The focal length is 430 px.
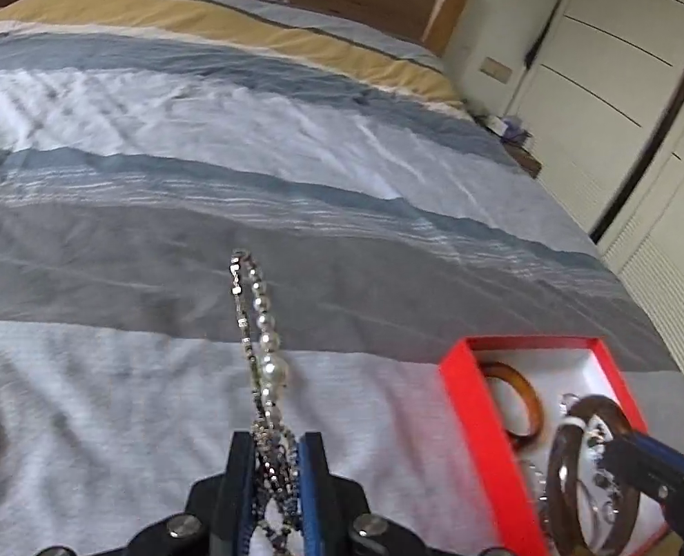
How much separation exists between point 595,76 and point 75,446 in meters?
1.984

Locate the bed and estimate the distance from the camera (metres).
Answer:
(8,214), 0.271 metres

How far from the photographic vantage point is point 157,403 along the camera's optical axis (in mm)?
210

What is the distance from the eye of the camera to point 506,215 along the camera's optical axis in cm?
67.9

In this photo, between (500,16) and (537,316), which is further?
(500,16)

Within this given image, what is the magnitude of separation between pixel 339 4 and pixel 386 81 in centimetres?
52.0

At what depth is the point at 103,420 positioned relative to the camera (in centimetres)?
18.9

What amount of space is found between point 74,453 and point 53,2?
4.210 feet

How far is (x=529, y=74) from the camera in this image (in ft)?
5.814

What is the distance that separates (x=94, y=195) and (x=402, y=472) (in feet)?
1.101

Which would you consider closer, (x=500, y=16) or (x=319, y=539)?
(x=319, y=539)

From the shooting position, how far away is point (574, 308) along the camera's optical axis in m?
0.511

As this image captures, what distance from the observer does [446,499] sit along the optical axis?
0.236 metres

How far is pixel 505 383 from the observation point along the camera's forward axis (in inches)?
13.16

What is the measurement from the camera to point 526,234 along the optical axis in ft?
2.143

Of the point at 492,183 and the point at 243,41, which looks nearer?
the point at 492,183

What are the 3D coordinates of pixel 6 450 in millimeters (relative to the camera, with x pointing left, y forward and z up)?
(166, 149, -83)

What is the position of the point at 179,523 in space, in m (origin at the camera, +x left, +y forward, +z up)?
(0.030, 0.066, -0.046)
